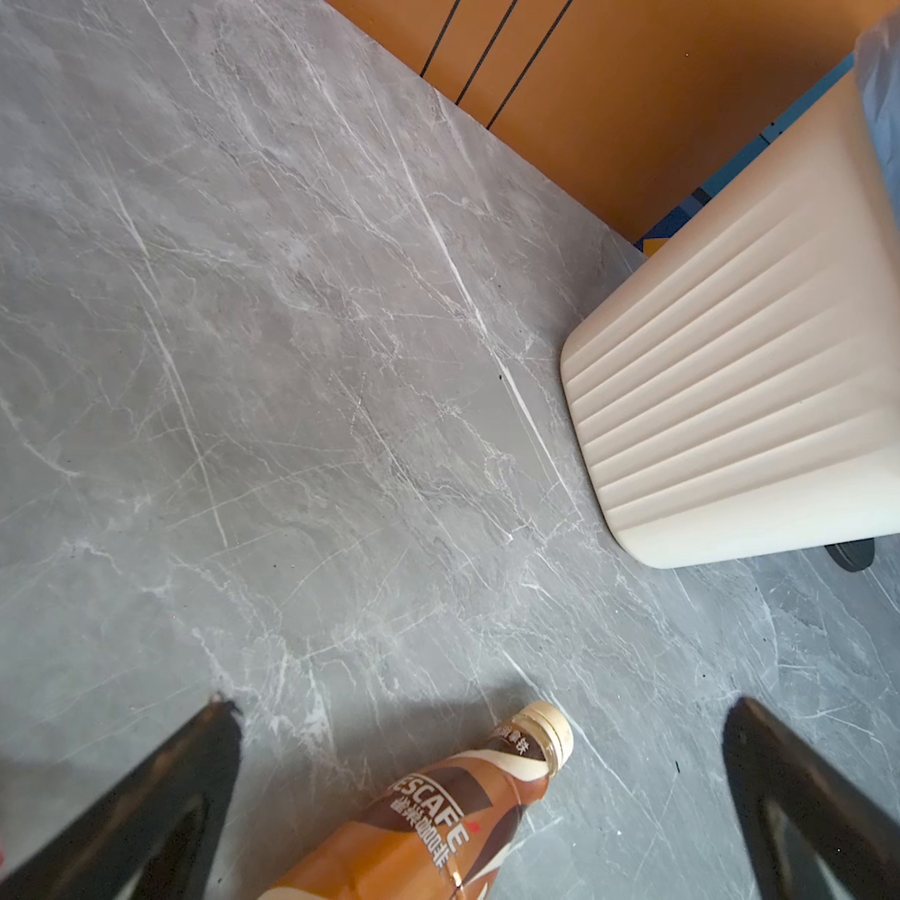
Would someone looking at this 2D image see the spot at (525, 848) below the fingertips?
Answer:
yes
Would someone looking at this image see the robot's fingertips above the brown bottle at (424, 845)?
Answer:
yes
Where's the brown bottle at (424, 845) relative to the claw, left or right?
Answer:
left
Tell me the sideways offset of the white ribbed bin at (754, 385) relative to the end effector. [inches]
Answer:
right: 5.9 inches
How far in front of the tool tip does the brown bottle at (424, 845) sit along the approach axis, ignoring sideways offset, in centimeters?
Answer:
4.8 centimeters
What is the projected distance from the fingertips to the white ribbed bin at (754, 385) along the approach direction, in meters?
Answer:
0.196 meters
